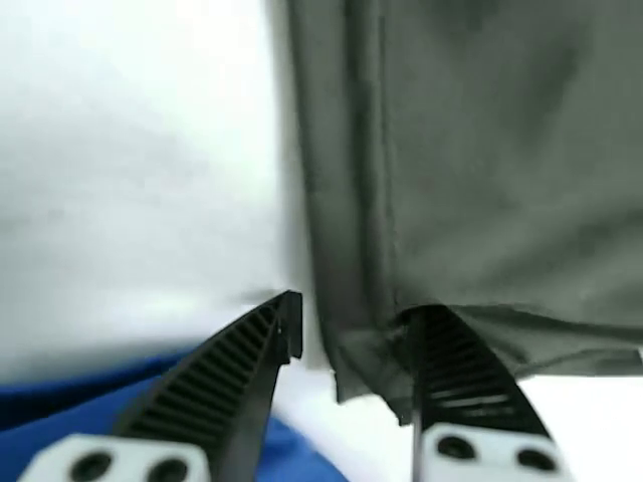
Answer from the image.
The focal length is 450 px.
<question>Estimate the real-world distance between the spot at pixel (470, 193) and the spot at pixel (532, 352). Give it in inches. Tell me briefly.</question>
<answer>Somewhere around 2.3 inches.</answer>
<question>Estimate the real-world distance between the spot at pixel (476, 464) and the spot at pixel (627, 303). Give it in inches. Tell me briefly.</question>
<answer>Somewhere around 3.7 inches.</answer>
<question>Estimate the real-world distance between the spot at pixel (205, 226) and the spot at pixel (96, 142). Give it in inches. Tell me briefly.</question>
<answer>Somewhere around 1.2 inches.</answer>
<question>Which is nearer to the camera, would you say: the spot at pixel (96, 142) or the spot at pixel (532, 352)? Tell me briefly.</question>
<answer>Looks like the spot at pixel (96, 142).</answer>
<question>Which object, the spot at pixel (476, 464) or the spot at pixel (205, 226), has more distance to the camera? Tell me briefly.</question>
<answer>The spot at pixel (205, 226).</answer>
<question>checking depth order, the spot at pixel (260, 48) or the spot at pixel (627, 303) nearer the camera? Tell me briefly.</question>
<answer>The spot at pixel (260, 48) is nearer the lens.</answer>
